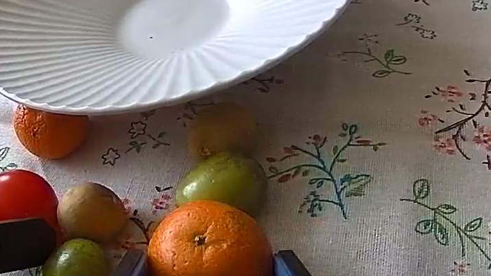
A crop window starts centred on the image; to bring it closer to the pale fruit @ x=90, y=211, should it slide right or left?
Left
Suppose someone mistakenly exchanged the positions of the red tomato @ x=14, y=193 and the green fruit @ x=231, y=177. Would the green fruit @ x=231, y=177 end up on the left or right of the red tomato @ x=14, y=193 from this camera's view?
Left
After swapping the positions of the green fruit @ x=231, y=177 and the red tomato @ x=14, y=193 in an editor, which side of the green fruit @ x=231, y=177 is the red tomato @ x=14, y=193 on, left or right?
Right
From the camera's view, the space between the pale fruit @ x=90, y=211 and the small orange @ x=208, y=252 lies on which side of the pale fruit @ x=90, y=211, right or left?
Right
